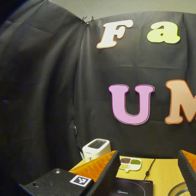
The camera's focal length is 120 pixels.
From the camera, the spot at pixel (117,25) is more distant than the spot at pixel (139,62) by 12.0 centimeters.
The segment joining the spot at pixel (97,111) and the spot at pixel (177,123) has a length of 55.4 centimeters.
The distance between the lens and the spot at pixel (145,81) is 64.0 centimeters.
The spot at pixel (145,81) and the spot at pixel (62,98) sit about 63.9 centimeters from each other.
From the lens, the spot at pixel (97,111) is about 86.3 centimeters away.
